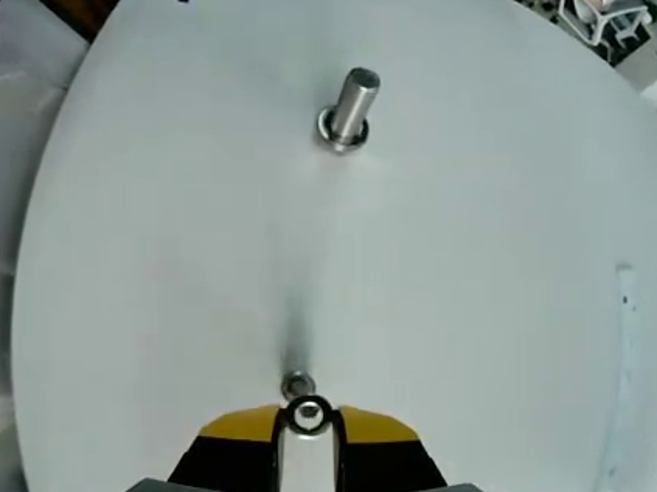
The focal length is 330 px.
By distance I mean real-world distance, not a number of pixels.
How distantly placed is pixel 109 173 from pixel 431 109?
0.828 feet

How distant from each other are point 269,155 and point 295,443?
0.183 m

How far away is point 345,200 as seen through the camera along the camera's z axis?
214 mm

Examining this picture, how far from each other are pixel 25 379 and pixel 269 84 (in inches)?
11.14

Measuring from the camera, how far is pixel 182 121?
20.6 centimetres

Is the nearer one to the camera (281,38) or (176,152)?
(176,152)

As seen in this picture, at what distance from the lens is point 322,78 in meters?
0.237

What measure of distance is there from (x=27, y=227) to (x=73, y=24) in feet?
0.699

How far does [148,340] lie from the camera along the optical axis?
0.168 metres

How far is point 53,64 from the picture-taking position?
0.603 feet

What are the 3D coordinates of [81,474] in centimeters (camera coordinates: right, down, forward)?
(-16.2, 15.2, 13.3)

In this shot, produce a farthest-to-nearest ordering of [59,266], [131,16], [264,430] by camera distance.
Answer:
[131,16]
[59,266]
[264,430]

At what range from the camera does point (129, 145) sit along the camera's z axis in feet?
0.638

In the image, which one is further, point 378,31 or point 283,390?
point 378,31

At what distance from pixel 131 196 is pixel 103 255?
43 mm

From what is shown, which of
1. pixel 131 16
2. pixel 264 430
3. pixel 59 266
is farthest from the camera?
pixel 131 16

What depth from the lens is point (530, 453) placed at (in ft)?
0.656

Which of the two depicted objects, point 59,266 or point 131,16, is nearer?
point 59,266

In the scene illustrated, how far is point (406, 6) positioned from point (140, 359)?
41.0 cm

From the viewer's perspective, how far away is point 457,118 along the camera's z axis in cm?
25.5

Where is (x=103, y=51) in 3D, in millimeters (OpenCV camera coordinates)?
(-198, -184, 210)

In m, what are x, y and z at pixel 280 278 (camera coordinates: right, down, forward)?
(-0.028, 0.019, 0.193)

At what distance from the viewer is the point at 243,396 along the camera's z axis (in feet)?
0.564
